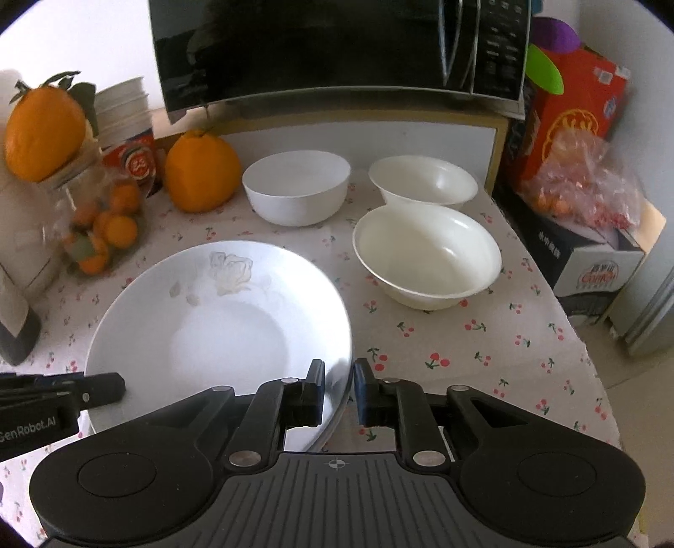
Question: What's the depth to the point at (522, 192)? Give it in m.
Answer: 0.520m

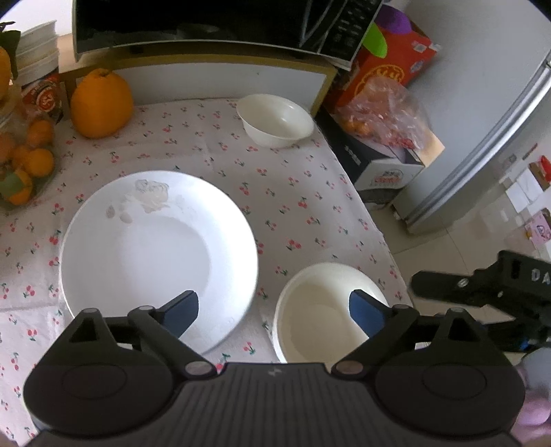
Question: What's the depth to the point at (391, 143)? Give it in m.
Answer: 0.587m

